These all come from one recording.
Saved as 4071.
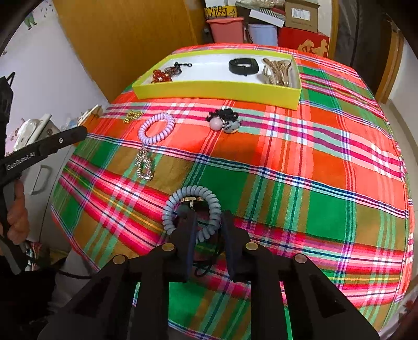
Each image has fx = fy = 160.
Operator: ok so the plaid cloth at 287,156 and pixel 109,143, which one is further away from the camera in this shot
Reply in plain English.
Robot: For the plaid cloth at 287,156 versus pixel 109,143, the deeper object is pixel 109,143.
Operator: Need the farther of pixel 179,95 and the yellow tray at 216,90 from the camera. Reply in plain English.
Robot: In terms of distance to the camera, between pixel 179,95 and the yellow tray at 216,90 the larger belongs to pixel 179,95.
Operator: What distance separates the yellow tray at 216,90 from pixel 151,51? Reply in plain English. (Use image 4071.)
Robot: Taking depth into account, the yellow tray at 216,90 and pixel 151,51 are 30.7 inches apart.
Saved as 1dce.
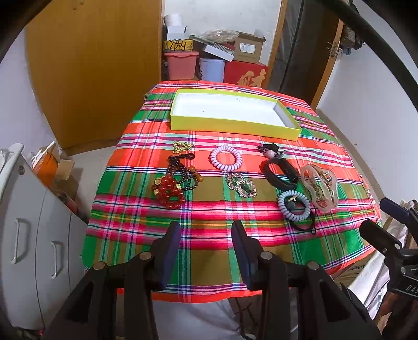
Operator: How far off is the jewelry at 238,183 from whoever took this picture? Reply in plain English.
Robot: Along the camera's viewing axis, the jewelry at 238,183 is 9.3 inches out.
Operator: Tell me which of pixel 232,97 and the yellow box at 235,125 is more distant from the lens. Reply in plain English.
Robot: As for pixel 232,97 and the yellow box at 235,125, the farther away is pixel 232,97.
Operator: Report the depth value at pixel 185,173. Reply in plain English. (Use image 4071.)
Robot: In camera coordinates, pixel 185,173 has a depth of 6.5 inches.
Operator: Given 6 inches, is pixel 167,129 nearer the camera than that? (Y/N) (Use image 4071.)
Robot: N
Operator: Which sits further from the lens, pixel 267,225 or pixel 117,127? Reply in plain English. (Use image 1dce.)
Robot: Of pixel 117,127 and pixel 267,225, the camera is farther from pixel 117,127.
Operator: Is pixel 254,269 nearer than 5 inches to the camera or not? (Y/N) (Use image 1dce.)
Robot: Y
